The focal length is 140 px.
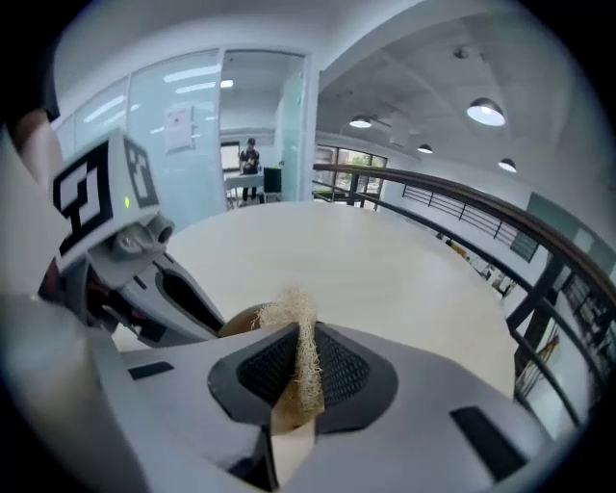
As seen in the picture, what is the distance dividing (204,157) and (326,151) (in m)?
4.295

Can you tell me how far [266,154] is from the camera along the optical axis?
3442 millimetres

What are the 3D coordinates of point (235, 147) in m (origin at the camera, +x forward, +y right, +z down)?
(3.175, -1.955, -2.728)

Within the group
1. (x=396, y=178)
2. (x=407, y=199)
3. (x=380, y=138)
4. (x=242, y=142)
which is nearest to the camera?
(x=396, y=178)

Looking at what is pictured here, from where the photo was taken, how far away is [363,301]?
0.718 ft

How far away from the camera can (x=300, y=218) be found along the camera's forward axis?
0.544 m

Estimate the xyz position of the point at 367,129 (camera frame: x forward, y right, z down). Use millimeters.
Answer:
(3405, 1766, -3576)

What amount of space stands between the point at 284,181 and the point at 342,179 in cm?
387.5

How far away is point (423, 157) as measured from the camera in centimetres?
451.0

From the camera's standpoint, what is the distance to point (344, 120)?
3232 mm

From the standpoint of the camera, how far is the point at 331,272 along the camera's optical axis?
27.9 cm

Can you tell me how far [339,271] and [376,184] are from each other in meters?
6.894

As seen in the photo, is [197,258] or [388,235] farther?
[388,235]

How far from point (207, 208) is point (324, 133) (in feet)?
12.622

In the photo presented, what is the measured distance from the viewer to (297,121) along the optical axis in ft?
4.506

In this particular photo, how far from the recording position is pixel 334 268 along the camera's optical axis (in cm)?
29.2

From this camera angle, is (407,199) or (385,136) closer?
(385,136)

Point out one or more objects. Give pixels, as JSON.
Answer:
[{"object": "bowl", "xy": [242, 319]}]
